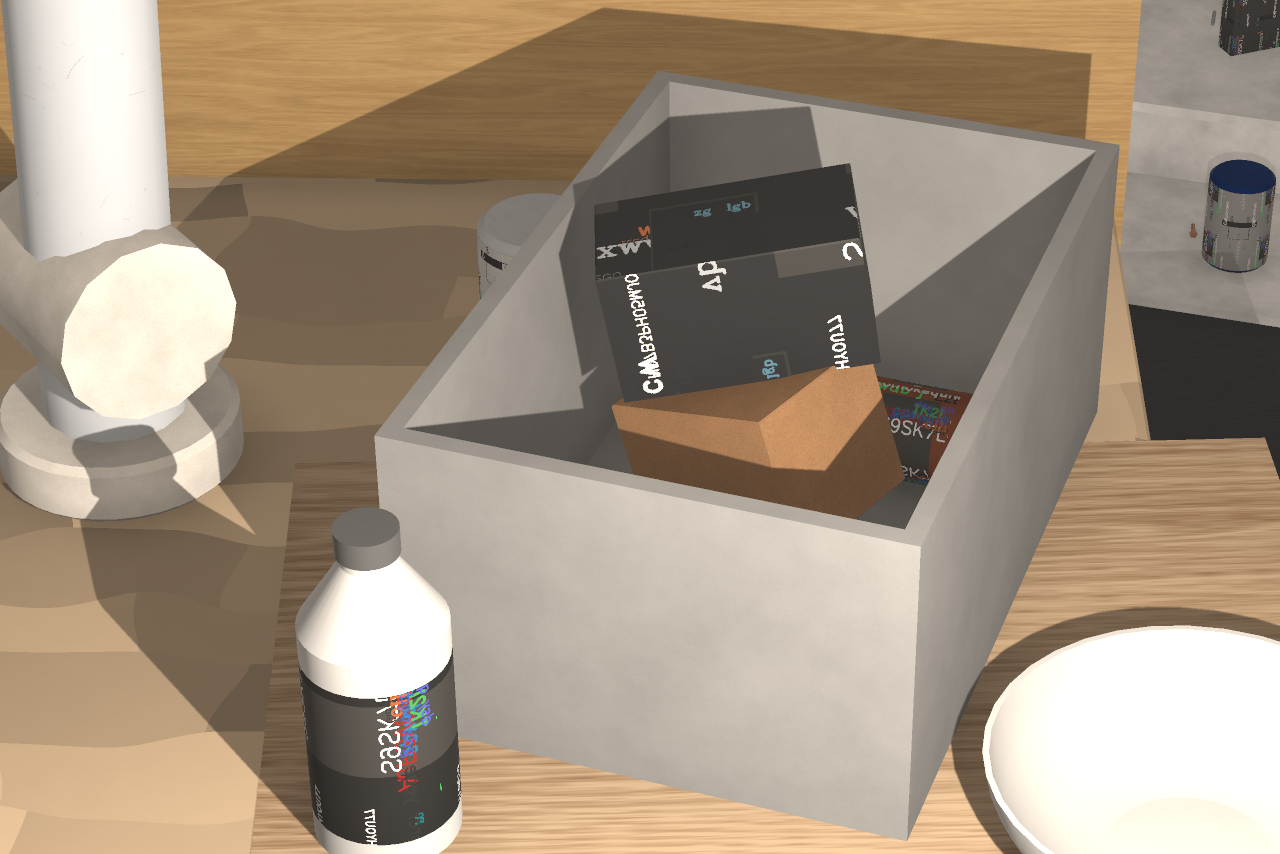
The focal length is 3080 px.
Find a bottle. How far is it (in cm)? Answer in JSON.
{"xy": [379, 698], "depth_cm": 136.6}
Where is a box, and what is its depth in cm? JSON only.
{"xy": [735, 283], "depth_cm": 151.1}
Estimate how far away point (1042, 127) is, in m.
1.917
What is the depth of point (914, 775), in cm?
142.1
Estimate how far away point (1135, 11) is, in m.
1.870
